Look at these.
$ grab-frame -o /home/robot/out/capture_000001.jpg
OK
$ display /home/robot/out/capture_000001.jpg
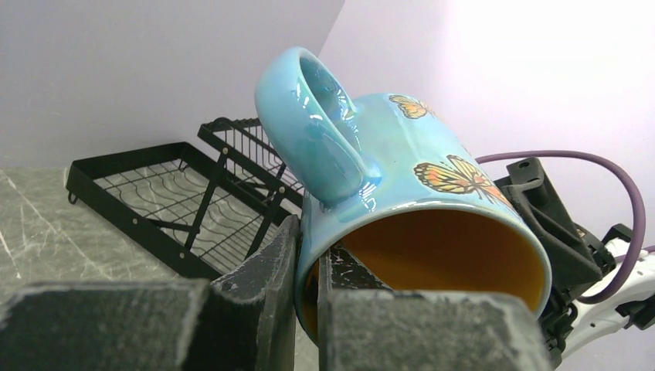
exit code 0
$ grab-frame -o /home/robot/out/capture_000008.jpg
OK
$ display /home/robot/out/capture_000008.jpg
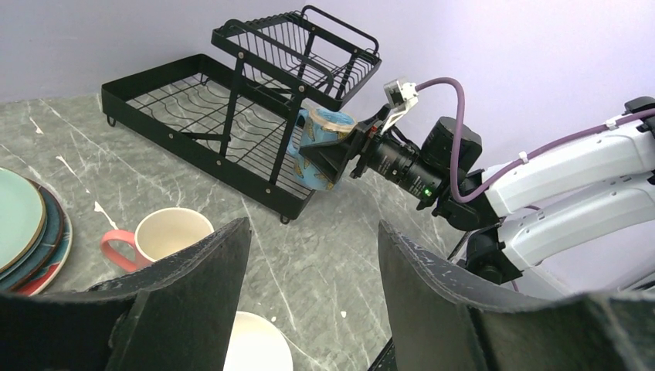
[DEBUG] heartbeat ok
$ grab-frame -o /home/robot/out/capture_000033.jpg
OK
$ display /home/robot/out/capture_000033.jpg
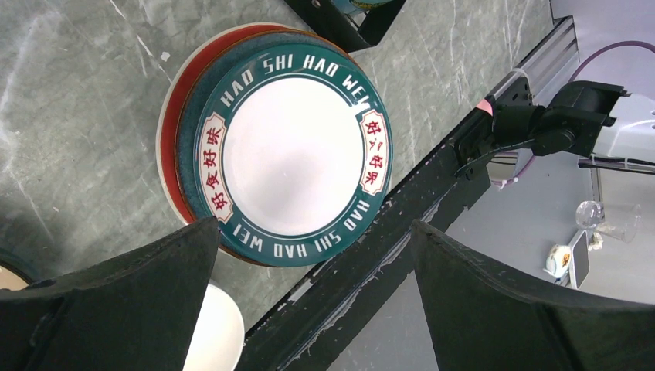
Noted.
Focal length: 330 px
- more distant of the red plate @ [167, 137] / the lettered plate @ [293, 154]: the lettered plate
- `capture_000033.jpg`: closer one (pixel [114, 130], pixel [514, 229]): pixel [114, 130]
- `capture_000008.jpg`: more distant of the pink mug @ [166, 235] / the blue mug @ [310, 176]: the blue mug
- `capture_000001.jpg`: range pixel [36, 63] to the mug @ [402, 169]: 646 millimeters
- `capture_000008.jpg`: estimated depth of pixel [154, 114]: 651 millimeters
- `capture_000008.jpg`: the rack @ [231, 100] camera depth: 491 millimeters
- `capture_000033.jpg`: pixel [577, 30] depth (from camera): 620 millimeters
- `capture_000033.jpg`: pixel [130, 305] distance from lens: 84 millimeters
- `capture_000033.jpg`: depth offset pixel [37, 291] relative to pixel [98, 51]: -174 millimeters
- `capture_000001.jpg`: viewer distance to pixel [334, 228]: 98 millimeters
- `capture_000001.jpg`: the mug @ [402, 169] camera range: 107 millimeters
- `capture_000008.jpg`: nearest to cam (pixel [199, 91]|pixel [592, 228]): pixel [592, 228]
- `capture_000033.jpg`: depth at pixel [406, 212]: 447 millimeters
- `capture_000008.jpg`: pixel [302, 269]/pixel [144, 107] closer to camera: pixel [302, 269]
